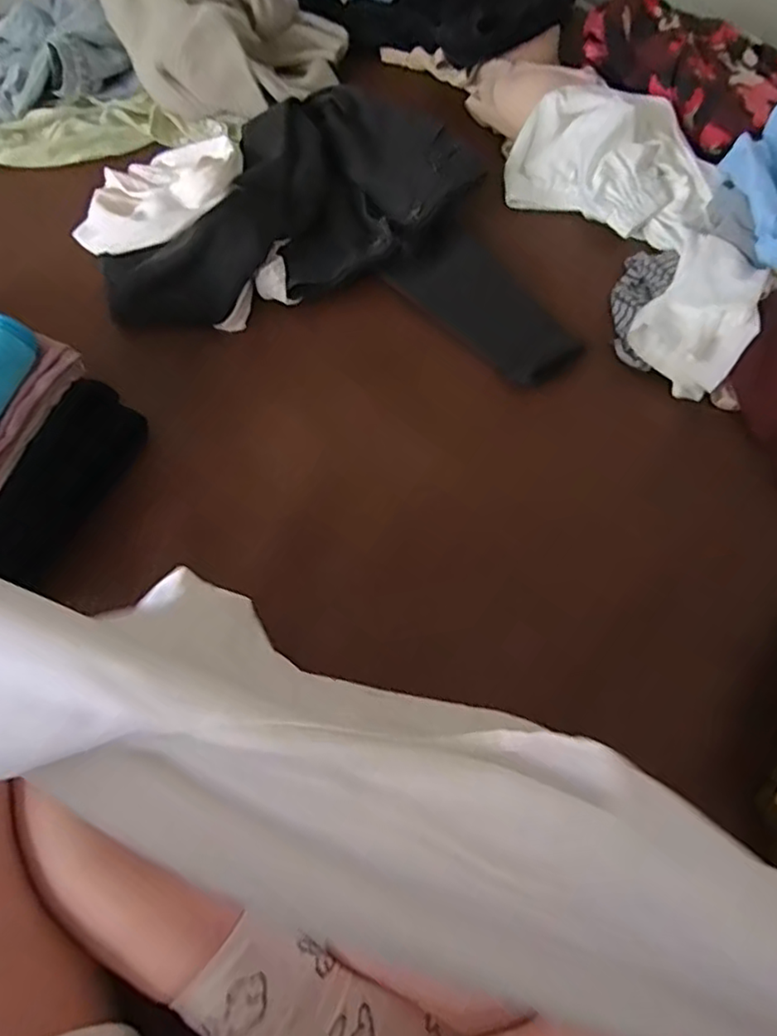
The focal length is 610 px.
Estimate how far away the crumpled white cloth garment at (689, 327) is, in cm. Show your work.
Opposite edges: (752, 266), (673, 396)
Real size ≈ 17.8 cm
Size in the image = √((752 - 673)² + (396 - 266)²) = 152 px
Distance from the camera = focal length × real size / size in the image = 610 × 17.8 / 152 = 71.4 cm
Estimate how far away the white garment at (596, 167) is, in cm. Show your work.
Opposite edges: (515, 138), (712, 194)
Real size ≈ 28.6 cm
Size in the image = √((712 - 515)² + (194 - 138)²) = 205 px
Distance from the camera = focal length × real size / size in the image = 610 × 28.6 / 205 = 85.1 cm
